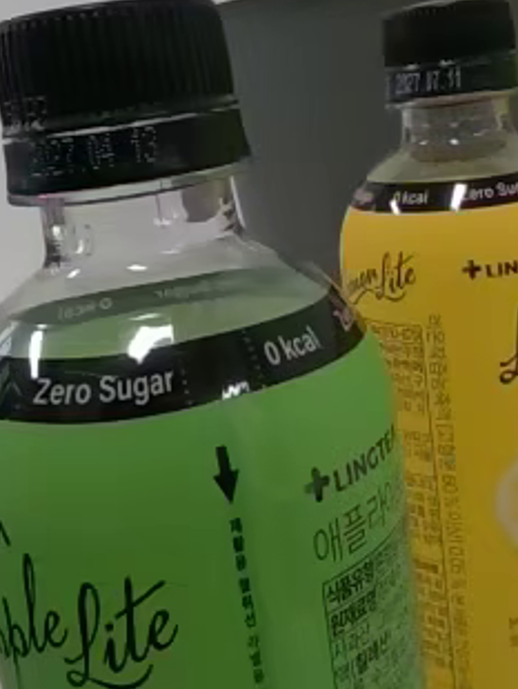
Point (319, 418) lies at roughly 4.0 inches from the camera.
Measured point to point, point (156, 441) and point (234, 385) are 0.4 inches apart.
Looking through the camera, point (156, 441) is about 3.8 inches away.
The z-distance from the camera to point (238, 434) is 3.9 inches.
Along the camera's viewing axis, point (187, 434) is 3.8 inches out.
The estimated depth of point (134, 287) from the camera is 4.2 inches.
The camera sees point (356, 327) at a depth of 4.5 inches.
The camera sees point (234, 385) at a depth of 3.9 inches.
